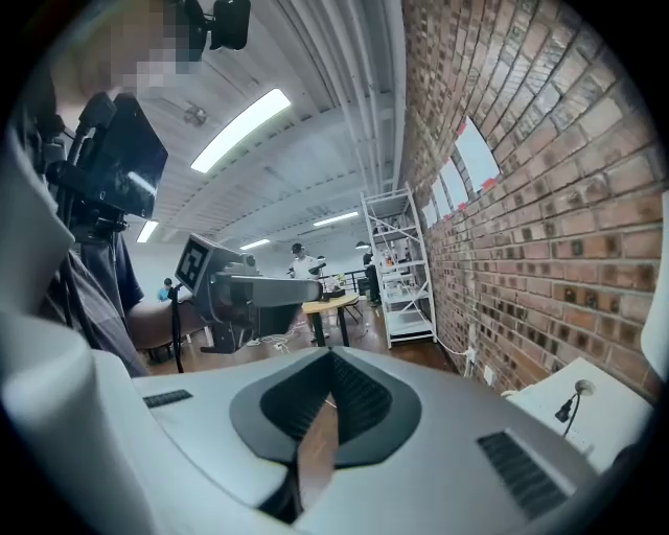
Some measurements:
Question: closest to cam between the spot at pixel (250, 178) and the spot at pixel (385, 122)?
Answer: The spot at pixel (385, 122)

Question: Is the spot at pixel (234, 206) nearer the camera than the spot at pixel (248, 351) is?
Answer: Nope

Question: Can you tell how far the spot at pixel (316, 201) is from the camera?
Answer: Around 3.33 m

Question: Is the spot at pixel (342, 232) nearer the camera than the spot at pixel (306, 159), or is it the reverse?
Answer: The spot at pixel (306, 159)

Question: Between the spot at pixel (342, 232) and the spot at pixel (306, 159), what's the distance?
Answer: Around 2.68 m

